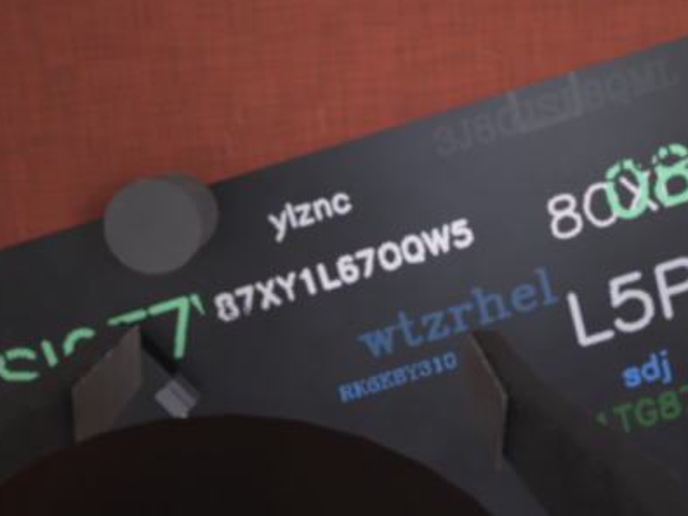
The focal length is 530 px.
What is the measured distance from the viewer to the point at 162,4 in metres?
0.21

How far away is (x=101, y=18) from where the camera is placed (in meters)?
0.21

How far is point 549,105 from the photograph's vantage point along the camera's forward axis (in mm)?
221

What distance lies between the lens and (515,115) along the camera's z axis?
8.74 inches

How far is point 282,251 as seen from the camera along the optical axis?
234 millimetres
